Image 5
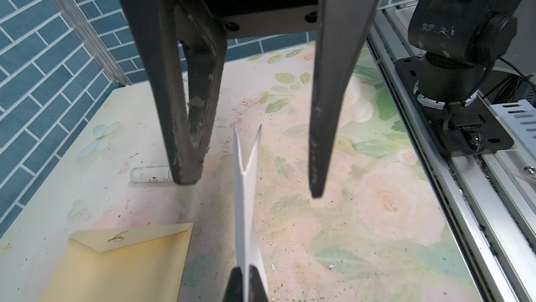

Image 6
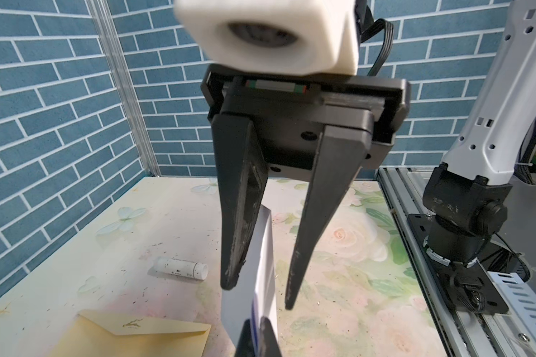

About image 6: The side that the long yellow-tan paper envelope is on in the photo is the left.
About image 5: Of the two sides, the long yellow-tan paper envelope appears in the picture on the left.
